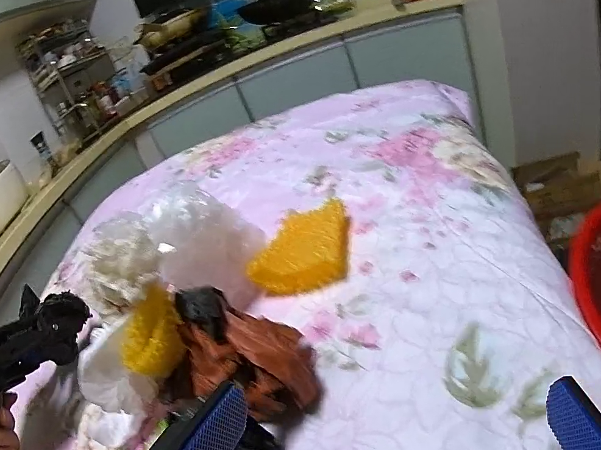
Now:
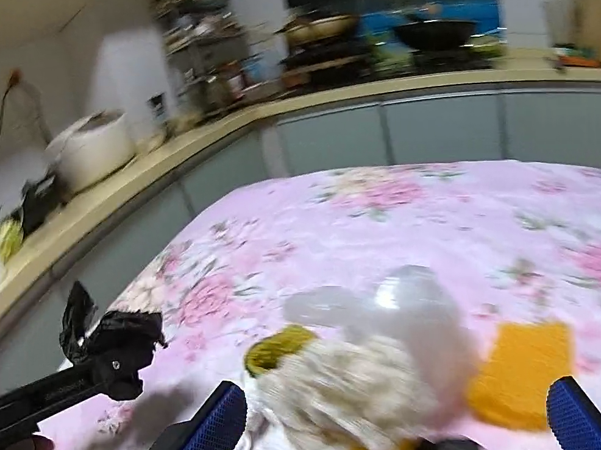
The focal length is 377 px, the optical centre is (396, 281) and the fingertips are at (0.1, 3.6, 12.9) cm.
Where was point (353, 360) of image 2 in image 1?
[107, 236]
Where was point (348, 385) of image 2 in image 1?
[105, 253]
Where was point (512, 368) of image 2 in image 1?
[288, 245]
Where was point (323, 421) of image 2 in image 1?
[107, 294]
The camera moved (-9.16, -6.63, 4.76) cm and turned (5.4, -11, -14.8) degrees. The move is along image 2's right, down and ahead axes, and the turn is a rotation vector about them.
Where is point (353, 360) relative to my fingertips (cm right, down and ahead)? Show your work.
Match in image 1: (107, 236)
Lens distortion: too large to triangulate
Estimated depth ~ 13.5 cm
Right of the camera = (x - centre x) * depth / focal length = (353 - 396) * 13.5 / 377 = -1.5 cm
Down from the camera = (y - centre y) * depth / focal length = (360 - 281) * 13.5 / 377 = 2.8 cm
Offset = (right, down, depth) - fingertips = (-1.5, 2.8, 13.5) - (0.1, 3.6, 12.9) = (-1.6, -0.8, 0.6) cm
If I closed now, would that point be between the fingertips? maybe
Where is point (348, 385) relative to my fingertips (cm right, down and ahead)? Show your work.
Match in image 1: (105, 253)
Lens distortion: too large to triangulate
Estimated depth ~ 12.8 cm
Right of the camera = (x - centre x) * depth / focal length = (348 - 396) * 12.8 / 377 = -1.6 cm
Down from the camera = (y - centre y) * depth / focal length = (385 - 281) * 12.8 / 377 = 3.5 cm
Offset = (right, down, depth) - fingertips = (-1.6, 3.5, 12.8) - (0.1, 3.6, 12.9) = (-1.7, -0.1, -0.1) cm
If I closed now, would that point be between the fingertips? yes
